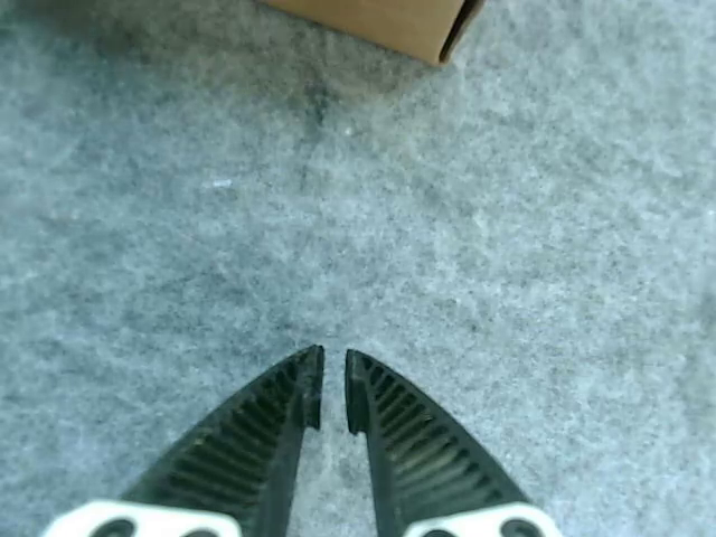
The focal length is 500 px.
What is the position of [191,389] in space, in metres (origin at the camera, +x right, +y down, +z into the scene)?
(-0.046, 0.031, 0.130)

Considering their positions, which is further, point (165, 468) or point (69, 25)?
point (69, 25)

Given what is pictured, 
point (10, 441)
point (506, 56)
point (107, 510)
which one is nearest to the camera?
point (107, 510)

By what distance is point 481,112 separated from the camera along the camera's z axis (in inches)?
5.69

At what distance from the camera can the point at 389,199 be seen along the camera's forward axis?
0.14 metres

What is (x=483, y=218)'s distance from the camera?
0.464ft

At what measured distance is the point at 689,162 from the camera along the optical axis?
14.9 centimetres

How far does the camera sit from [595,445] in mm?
138

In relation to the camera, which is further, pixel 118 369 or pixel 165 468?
pixel 118 369

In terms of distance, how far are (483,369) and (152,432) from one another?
87 millimetres

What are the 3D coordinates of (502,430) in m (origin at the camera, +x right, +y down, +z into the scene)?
(0.036, 0.043, 0.137)

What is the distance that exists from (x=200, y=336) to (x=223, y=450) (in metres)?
0.05

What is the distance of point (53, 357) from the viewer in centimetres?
12.7

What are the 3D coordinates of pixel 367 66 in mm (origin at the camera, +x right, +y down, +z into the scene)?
(-1, -57, 143)

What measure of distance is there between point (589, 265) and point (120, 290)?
12.7 cm

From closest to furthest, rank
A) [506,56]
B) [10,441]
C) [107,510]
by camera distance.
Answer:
[107,510]
[10,441]
[506,56]

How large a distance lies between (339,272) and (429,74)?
0.205ft

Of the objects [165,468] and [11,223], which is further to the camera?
[11,223]

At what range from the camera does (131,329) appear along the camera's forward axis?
12.9 centimetres

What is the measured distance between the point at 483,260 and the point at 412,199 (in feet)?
0.09

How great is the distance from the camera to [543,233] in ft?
0.47

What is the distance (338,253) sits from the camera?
13.7 cm

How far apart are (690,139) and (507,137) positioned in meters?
0.06
